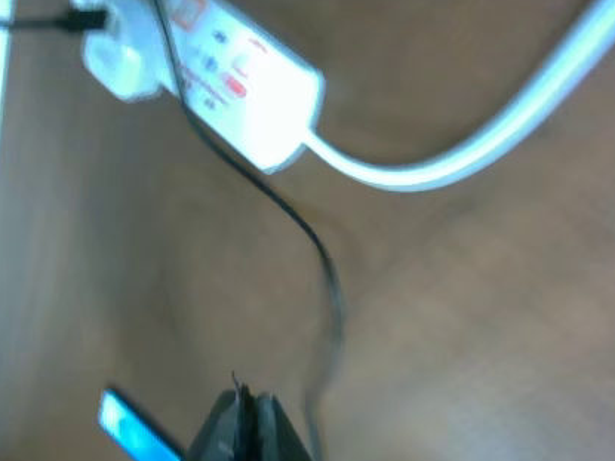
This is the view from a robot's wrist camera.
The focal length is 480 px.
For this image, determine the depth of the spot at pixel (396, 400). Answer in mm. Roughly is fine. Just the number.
345
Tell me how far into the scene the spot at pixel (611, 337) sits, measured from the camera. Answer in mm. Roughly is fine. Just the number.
267
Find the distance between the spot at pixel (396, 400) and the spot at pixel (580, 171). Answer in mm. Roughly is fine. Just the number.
190
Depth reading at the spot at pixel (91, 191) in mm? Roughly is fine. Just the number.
443
